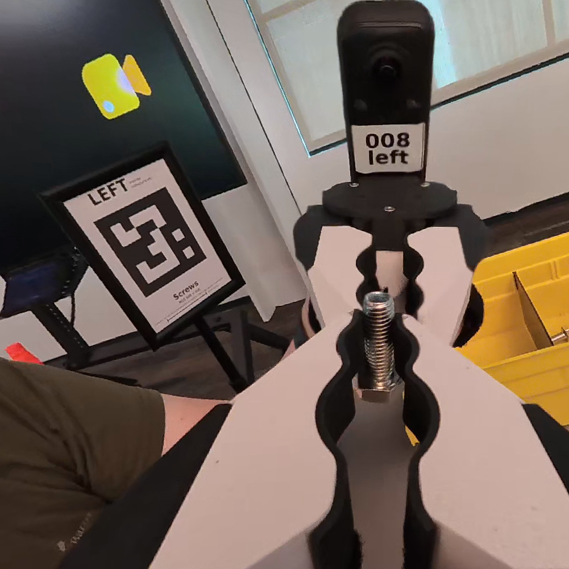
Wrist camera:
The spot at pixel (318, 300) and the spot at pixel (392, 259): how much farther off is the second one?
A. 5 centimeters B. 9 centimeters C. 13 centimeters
A

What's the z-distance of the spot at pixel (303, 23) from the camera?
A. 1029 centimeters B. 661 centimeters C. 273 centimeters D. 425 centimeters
C

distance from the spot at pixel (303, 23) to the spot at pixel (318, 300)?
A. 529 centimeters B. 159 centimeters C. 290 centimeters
C

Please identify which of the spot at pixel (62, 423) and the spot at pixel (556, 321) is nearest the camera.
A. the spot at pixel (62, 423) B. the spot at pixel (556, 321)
A

